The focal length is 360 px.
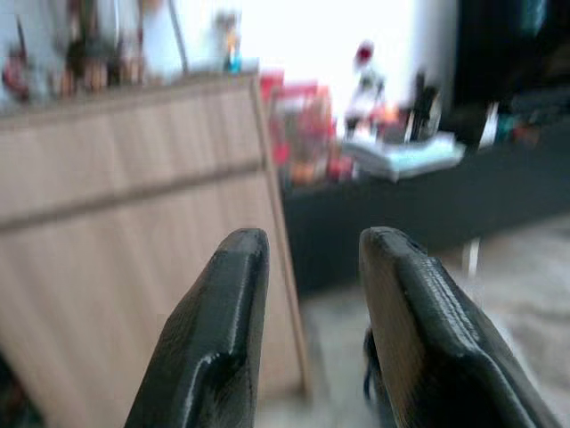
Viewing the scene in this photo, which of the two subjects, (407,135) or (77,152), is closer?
(77,152)

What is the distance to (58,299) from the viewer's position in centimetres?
67.1

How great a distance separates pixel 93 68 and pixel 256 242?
0.69m

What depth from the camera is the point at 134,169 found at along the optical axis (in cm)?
63.2

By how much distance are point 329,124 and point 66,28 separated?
30.48 inches

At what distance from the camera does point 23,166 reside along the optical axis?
0.58 meters

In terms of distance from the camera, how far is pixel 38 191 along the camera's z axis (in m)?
0.60

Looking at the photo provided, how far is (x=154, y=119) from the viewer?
61.5cm

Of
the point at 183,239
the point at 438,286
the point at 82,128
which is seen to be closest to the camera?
the point at 438,286

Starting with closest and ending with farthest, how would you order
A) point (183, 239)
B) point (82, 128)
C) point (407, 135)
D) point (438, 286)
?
point (438, 286) → point (82, 128) → point (183, 239) → point (407, 135)

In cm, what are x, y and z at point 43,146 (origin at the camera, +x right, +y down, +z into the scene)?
(-39.5, -10.2, 57.6)

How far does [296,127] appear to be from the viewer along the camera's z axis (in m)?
0.99

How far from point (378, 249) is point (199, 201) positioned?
0.64 m

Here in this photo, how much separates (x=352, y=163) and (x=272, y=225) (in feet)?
1.26

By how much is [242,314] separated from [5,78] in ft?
3.81

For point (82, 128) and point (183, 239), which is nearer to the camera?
point (82, 128)

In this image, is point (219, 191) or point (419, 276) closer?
point (419, 276)

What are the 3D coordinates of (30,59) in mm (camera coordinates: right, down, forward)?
(-690, -404, 961)

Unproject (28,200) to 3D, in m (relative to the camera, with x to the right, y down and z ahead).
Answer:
(-0.434, -0.017, 0.596)

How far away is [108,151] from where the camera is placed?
608 mm

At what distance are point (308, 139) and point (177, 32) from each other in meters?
0.51

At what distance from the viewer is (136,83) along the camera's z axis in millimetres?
623

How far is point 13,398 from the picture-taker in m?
0.80
